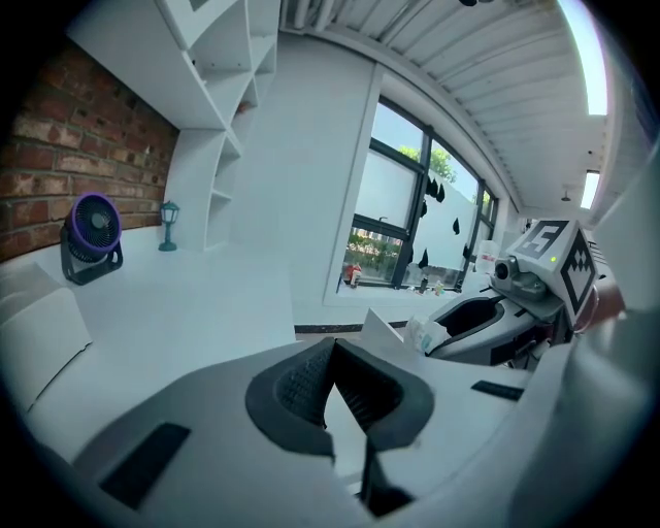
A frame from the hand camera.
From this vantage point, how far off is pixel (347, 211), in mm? 1156 mm.
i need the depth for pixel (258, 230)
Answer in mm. 930 mm.
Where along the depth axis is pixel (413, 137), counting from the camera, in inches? 57.9 in.
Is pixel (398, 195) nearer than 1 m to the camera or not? No.
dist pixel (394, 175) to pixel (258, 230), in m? 1.494 m.
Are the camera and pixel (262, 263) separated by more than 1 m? No.
